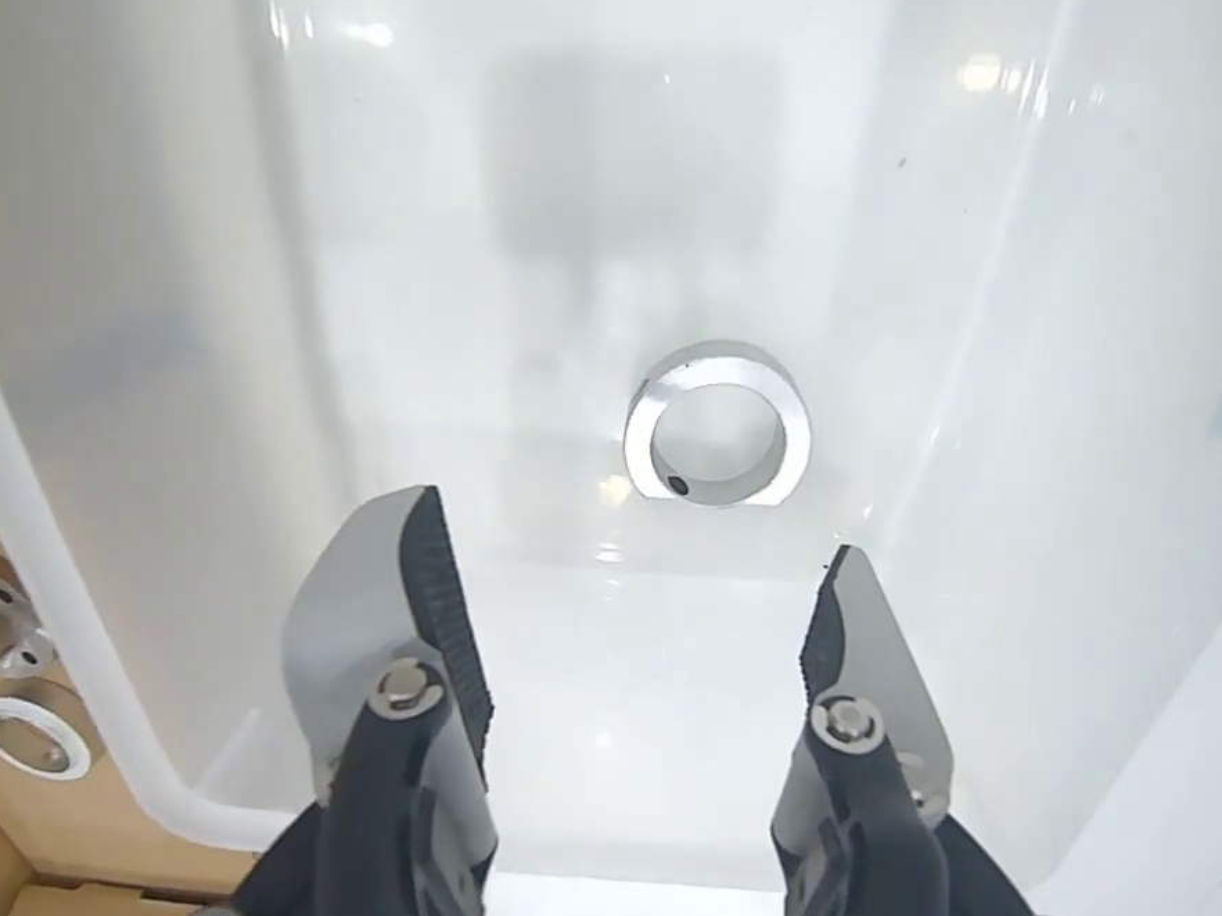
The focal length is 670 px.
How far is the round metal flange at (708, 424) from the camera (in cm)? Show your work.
Physical size ≈ 4.8 cm
Edge pixels: (625, 424), (809, 424)
Apparent size = 809 − 625 = 184 px
Depth = focal length × physical size ÷ apparent size = 670 × 4.8 ÷ 184 = 17.5 cm
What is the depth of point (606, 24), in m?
0.138
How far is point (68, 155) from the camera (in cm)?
12.5
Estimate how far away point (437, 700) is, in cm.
8.5
